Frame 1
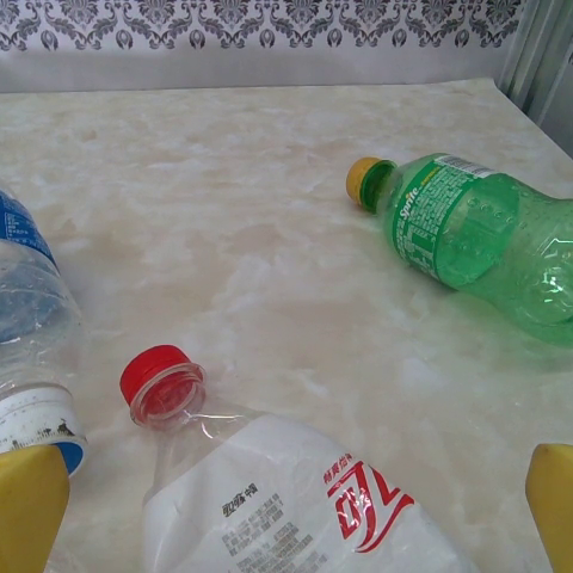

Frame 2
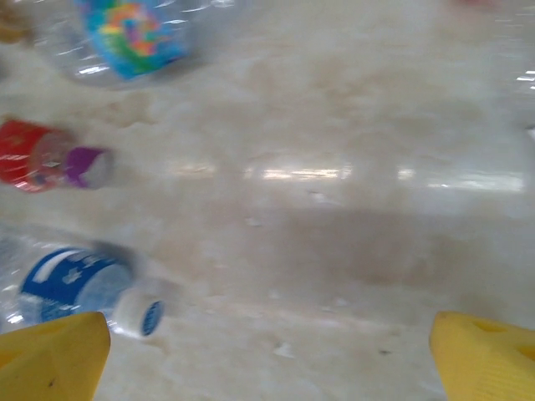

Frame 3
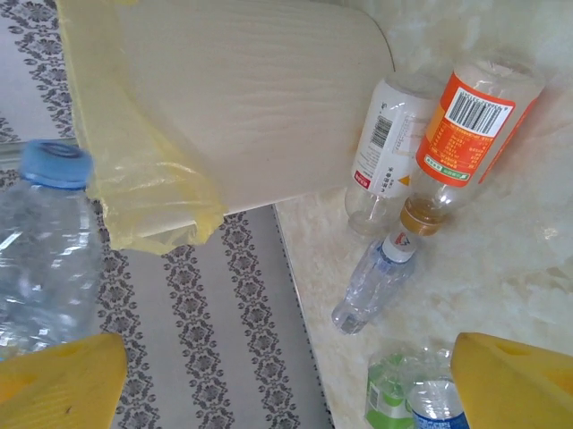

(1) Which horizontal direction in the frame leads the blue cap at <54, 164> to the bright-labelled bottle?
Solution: Right
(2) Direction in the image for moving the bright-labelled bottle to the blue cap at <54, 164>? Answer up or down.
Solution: Down
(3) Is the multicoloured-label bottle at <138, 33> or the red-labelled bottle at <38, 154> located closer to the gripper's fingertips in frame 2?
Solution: The multicoloured-label bottle
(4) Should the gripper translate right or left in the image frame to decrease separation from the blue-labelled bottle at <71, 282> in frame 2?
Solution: Left
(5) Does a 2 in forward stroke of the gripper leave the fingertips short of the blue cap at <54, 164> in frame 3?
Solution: Yes
